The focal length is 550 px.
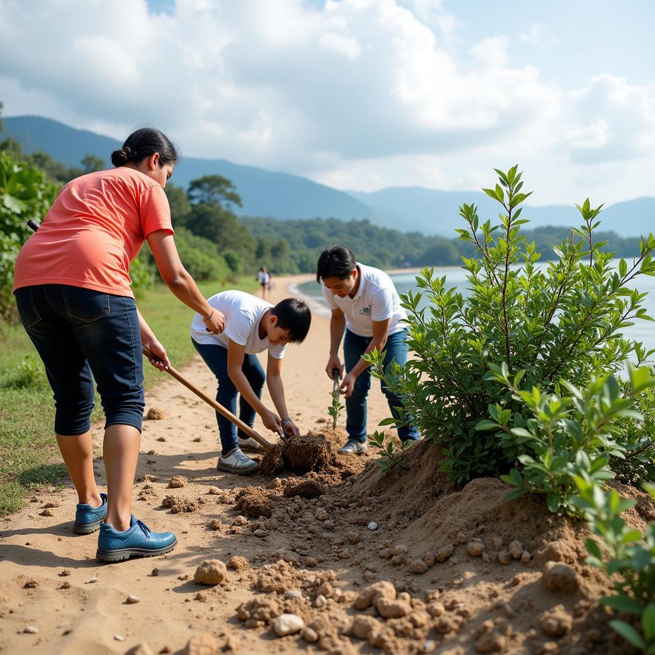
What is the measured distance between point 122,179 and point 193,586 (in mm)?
1894

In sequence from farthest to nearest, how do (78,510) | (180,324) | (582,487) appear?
(180,324)
(78,510)
(582,487)

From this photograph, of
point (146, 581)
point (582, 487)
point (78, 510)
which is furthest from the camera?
point (78, 510)

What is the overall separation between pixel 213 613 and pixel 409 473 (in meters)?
1.53

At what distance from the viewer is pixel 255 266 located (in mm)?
73081

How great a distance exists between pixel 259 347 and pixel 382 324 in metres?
0.96

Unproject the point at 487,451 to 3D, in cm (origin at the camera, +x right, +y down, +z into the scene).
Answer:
(85, 65, 294)

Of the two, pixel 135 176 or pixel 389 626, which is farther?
pixel 135 176

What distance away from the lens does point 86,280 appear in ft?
8.06

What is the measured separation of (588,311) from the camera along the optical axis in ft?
8.72

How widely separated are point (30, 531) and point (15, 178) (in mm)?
8408

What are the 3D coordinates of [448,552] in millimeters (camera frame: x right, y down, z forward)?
(517, 963, 2378)

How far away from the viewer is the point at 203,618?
7.04ft

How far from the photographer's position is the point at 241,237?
215 ft

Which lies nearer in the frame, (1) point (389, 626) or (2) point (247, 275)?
(1) point (389, 626)

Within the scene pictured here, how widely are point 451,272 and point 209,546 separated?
235ft

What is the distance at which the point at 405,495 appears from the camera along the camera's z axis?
320 centimetres

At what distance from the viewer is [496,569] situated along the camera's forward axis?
222cm

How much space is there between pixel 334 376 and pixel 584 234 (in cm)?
244

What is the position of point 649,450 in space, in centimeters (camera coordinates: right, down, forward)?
(157, 60, 272)

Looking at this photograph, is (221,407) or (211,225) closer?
(221,407)

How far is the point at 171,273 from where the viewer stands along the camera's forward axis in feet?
8.91

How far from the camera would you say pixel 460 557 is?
2.36m
